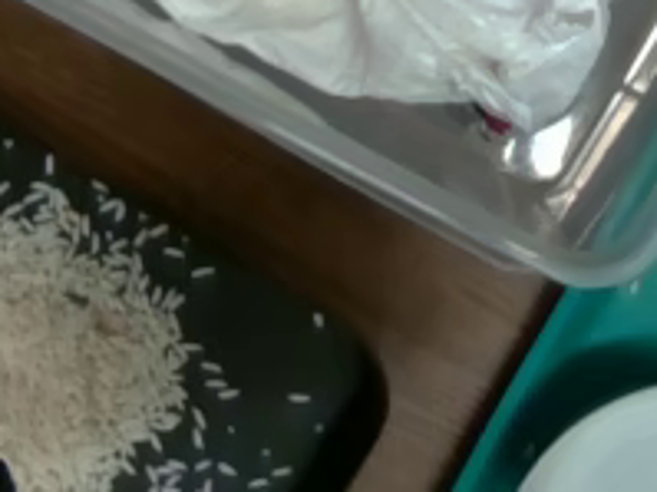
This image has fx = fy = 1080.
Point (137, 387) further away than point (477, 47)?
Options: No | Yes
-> Yes
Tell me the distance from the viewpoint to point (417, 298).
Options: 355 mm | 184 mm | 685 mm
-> 355 mm
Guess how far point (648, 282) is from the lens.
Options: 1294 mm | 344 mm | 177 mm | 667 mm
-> 344 mm
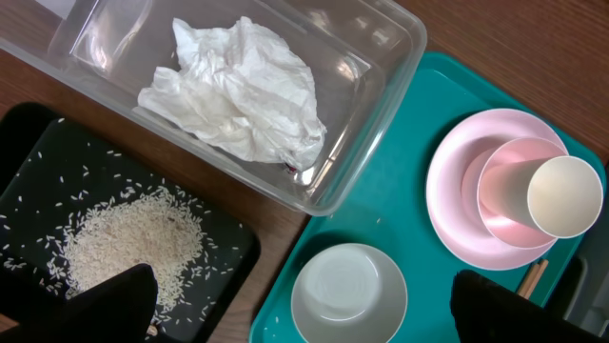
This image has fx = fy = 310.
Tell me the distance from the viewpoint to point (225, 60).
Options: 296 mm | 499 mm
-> 296 mm
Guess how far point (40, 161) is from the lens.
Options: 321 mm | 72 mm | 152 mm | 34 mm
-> 321 mm
